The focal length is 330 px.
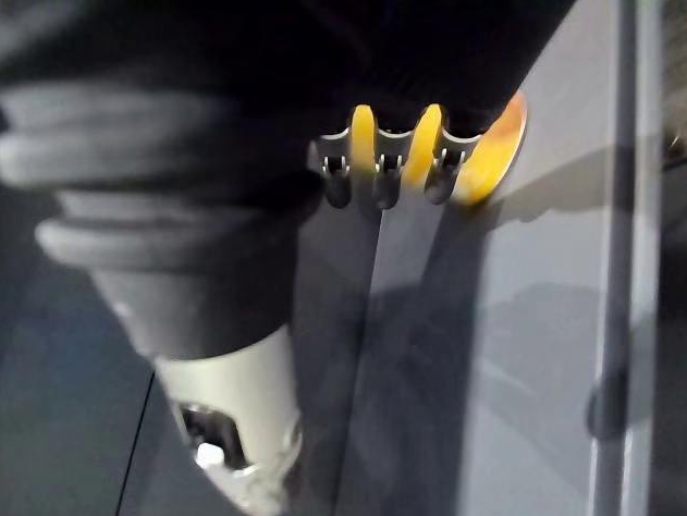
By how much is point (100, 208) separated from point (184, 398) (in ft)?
0.152

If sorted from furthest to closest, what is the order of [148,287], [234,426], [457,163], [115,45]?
[457,163]
[234,426]
[148,287]
[115,45]

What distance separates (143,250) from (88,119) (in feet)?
0.065

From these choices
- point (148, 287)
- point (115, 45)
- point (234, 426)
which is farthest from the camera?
point (234, 426)

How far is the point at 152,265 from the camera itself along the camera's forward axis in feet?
0.183

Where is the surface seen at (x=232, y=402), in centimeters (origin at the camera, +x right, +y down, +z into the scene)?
(-2.6, 3.4, 7.6)

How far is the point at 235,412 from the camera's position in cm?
7.8

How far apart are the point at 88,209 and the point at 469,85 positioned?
3.11 inches

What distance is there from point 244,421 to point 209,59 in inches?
3.04

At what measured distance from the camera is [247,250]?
59mm

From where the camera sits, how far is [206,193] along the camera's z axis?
52 millimetres

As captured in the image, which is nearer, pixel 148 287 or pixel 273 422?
pixel 148 287

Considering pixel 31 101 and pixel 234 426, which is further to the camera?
pixel 234 426

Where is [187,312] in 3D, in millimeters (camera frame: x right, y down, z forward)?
(-30, 11, 63)

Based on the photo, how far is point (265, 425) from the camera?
0.278ft

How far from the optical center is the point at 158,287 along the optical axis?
59 mm

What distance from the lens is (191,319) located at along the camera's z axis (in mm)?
63

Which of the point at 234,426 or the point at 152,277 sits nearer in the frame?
the point at 152,277

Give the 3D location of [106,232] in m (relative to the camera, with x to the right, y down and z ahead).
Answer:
(-0.039, -0.004, 0.053)

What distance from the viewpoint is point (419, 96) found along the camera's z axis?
0.077m

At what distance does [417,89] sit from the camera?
0.074 meters
